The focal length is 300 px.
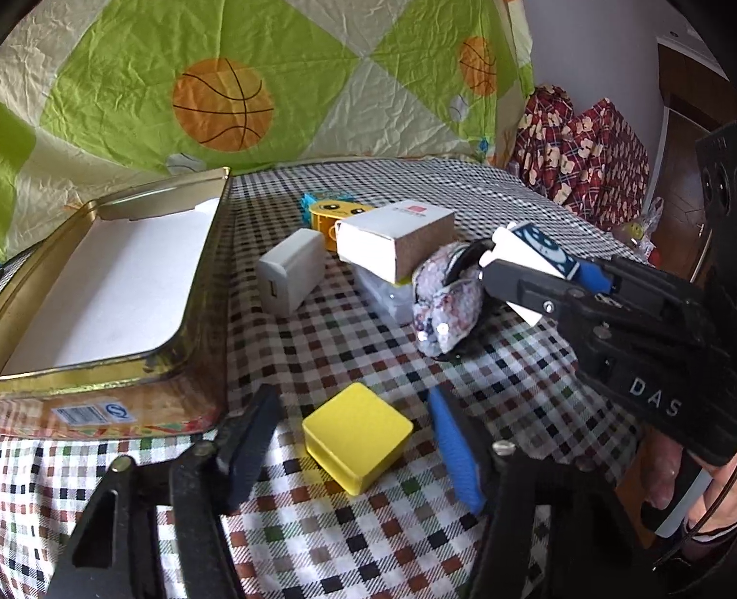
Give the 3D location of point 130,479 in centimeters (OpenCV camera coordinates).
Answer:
(-6.1, 4.6, 4.7)

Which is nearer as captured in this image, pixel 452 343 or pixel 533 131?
pixel 452 343

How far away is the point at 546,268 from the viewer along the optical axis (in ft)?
0.370

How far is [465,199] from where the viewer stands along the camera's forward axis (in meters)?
0.400

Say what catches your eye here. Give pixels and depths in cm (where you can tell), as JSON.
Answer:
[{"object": "sequinned pouch", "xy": [449, 303], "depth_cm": 13.4}, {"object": "white carton", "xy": [400, 240], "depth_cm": 15.0}, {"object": "yellow face brick", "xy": [332, 216]}, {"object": "white charger", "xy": [294, 274], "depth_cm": 15.7}, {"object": "yellow block", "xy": [357, 429], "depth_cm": 9.3}, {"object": "open gold tin", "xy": [95, 371]}]

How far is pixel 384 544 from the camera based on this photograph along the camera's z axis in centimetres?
7.8

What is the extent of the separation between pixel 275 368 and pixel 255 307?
0.052m

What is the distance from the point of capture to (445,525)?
0.276ft

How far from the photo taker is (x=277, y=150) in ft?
1.387

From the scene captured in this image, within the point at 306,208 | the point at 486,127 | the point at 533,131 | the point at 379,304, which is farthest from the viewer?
the point at 533,131

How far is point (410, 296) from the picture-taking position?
165mm

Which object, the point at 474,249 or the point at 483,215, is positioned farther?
the point at 483,215

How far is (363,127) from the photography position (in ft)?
1.544

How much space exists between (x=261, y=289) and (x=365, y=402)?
0.316 ft

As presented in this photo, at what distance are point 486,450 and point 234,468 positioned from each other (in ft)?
0.233

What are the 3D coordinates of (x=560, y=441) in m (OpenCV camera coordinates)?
(0.098, 0.069, 0.113)

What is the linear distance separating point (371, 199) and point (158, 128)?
0.331 m

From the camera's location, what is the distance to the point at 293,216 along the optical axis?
29.4 centimetres
